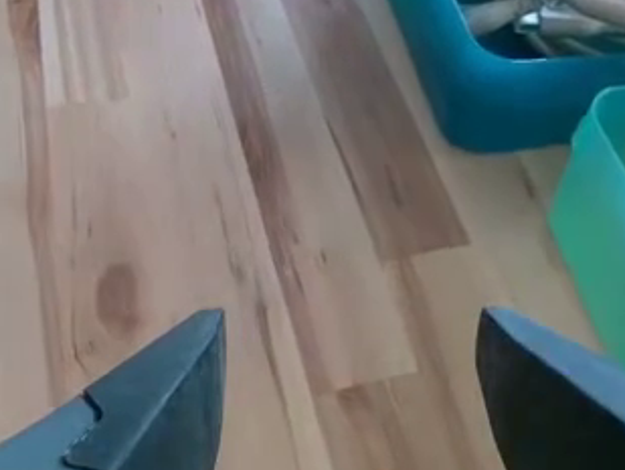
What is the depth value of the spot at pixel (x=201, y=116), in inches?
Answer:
12.6 in
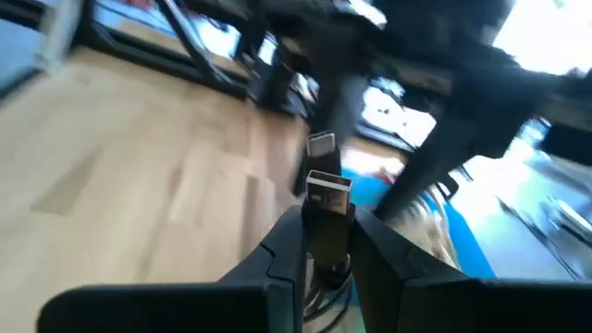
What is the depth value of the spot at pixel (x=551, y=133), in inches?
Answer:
5.3 in
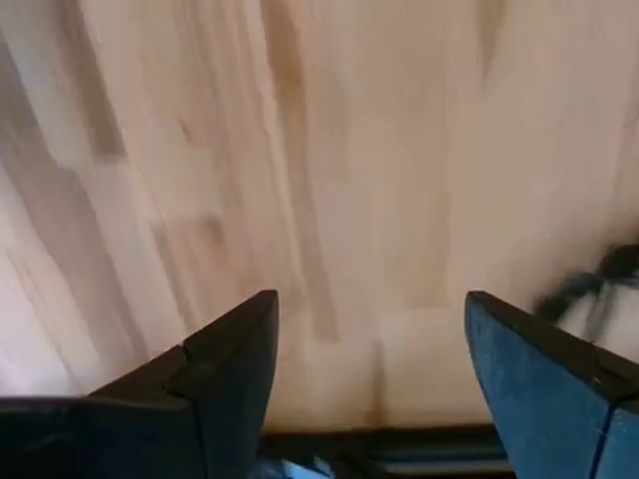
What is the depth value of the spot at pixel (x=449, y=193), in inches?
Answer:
9.5 in
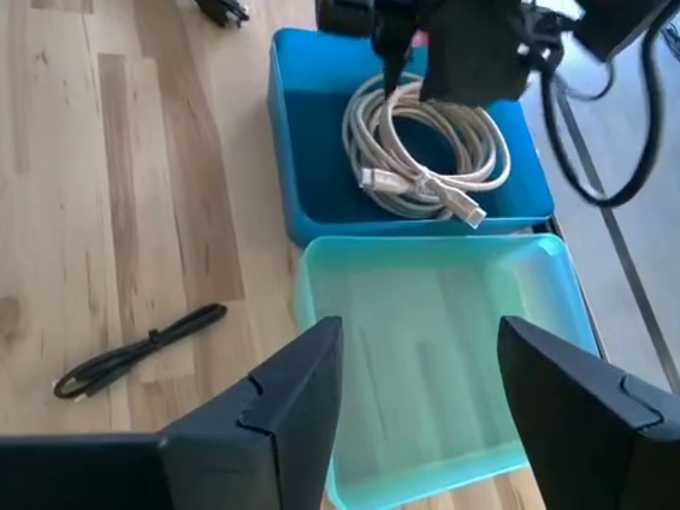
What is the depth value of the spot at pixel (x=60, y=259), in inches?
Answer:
13.4 in
